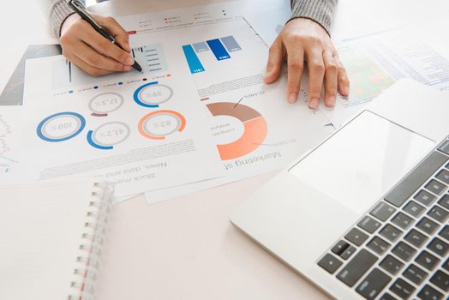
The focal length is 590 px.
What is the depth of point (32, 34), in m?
0.95
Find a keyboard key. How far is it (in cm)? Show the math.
Pixel: (416, 178)
Edge pixels: (389, 202), (442, 153)
Apparent size = sqrt((442 - 389)^2 + (202 - 153)^2) = 72 px
Actual size: about 8.0 cm
Distance from the camera = focal length * actual size / apparent size = 590 * 8.0 / 72 = 65.6 cm
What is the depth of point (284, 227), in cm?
62.6
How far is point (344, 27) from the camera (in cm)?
93.2
